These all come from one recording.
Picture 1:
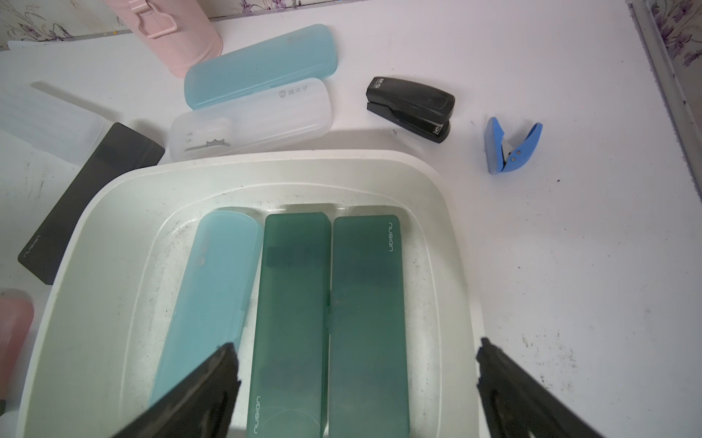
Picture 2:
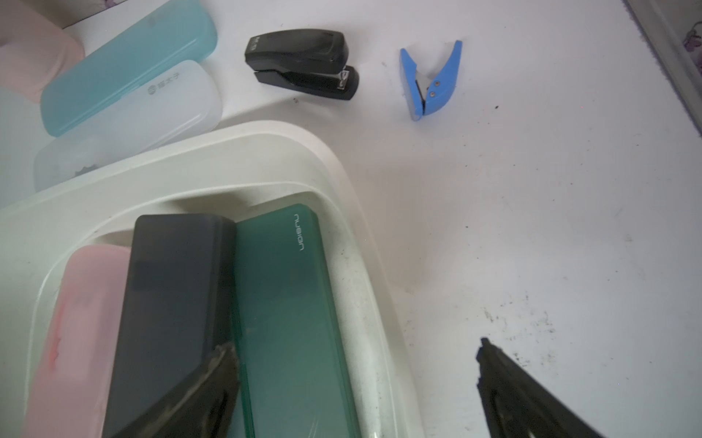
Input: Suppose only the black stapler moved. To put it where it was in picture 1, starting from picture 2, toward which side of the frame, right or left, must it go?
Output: Right.
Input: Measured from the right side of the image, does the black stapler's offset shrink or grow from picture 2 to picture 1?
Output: Shrink.
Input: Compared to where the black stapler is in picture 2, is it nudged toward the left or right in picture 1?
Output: Right.
